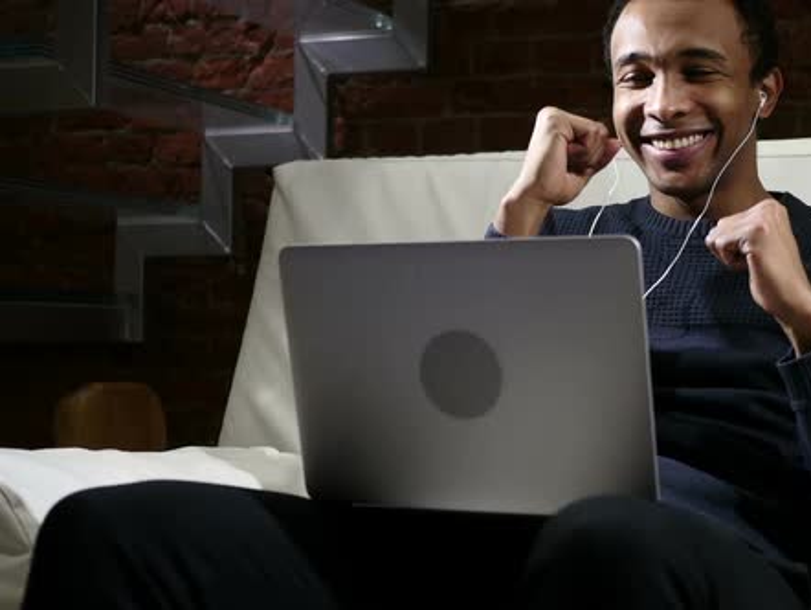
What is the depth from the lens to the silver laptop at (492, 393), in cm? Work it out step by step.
Edge pixels: (292, 375), (651, 375)
Real size parallel to the image plane ≈ 28.7 cm
Size in the image = 651 - 292 = 359 px
Focal length ≈ 1430 px
Distance from the camera = focal length · real size / size in the image = 1430 · 28.7 / 359 = 114.3 cm
